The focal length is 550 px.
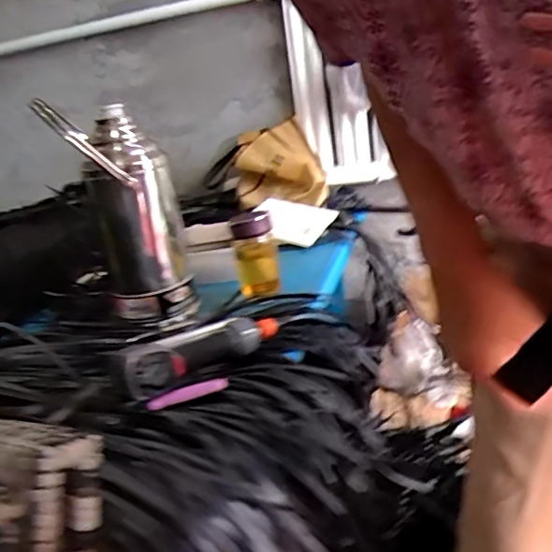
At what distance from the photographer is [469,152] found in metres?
0.25

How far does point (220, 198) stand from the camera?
1527 millimetres

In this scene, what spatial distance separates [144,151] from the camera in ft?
2.89

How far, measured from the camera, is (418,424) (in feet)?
4.07

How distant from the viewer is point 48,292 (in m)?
1.15

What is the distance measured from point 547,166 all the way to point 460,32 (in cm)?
6.3

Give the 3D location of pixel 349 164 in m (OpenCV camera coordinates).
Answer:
(0.199, -0.303, 1.482)

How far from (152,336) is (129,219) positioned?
0.20m

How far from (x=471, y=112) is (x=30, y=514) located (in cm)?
40.1

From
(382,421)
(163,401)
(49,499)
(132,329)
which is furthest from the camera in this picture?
(382,421)

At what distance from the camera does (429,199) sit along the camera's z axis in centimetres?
43.8

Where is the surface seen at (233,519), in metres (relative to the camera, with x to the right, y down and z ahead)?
(-0.042, 0.238, 0.535)

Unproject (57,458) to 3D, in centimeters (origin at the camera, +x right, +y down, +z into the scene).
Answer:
(-16.8, 14.1, 42.0)

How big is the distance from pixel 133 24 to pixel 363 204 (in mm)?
840

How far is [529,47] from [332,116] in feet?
4.33

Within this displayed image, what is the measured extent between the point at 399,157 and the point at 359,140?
104.5 centimetres

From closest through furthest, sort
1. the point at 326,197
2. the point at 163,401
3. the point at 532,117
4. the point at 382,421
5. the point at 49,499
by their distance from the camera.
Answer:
the point at 532,117
the point at 49,499
the point at 163,401
the point at 382,421
the point at 326,197

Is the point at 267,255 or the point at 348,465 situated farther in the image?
the point at 267,255

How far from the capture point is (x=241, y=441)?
1.984ft

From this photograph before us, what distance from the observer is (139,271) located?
38.67 inches

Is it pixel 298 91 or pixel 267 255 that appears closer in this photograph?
pixel 267 255

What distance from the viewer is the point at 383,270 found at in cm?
134.7

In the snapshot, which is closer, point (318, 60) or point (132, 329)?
point (132, 329)
